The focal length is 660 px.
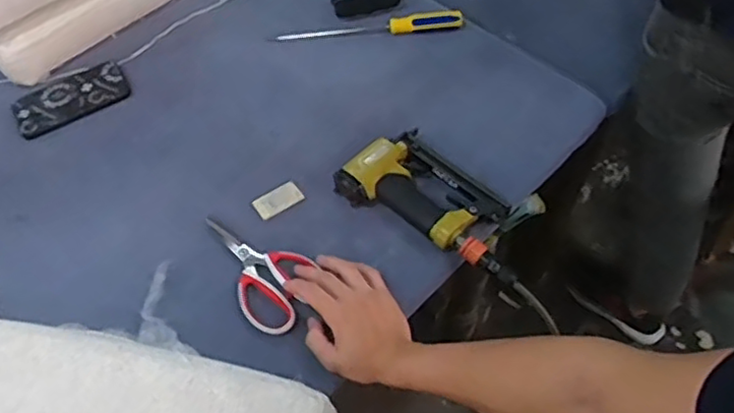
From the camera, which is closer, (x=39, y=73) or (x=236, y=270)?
(x=236, y=270)

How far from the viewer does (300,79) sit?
1.02 metres

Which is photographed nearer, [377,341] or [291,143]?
[377,341]

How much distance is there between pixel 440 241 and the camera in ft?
2.67

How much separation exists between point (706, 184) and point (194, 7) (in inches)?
35.49

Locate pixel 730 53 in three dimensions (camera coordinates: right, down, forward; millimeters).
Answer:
(464, -195, 833)

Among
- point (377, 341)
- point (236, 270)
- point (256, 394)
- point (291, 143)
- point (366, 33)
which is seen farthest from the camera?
point (366, 33)

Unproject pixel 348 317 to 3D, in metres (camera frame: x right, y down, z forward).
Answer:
(-0.021, 0.125, 0.737)

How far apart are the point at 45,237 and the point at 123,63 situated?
0.32 metres

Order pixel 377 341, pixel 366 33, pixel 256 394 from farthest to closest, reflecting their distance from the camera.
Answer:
pixel 366 33
pixel 377 341
pixel 256 394

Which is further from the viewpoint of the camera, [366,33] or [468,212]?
[366,33]

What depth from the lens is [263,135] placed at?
0.96m

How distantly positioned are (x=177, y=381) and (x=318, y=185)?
33.3 cm

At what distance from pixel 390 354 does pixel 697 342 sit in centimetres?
119.7

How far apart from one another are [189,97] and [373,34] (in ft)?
1.00

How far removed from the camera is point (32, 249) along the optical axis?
2.833 feet

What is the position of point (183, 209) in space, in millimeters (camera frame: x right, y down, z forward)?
(-245, 3, 879)

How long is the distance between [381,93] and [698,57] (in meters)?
0.44

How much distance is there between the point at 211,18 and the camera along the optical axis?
1.10 metres

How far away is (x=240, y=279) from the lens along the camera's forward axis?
31.69 inches

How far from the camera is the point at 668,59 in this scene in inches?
35.12

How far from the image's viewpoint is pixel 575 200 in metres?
1.90

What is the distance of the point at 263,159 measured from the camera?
0.93m
